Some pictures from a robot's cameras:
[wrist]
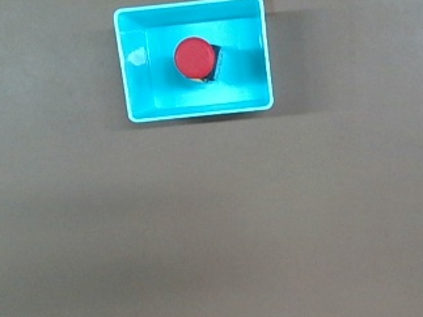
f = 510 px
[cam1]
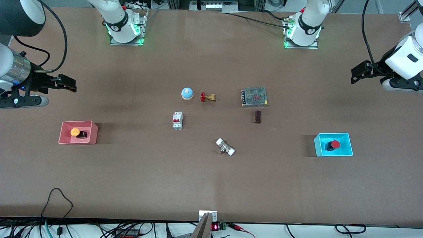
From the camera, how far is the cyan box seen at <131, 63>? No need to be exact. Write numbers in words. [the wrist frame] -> twenty inches
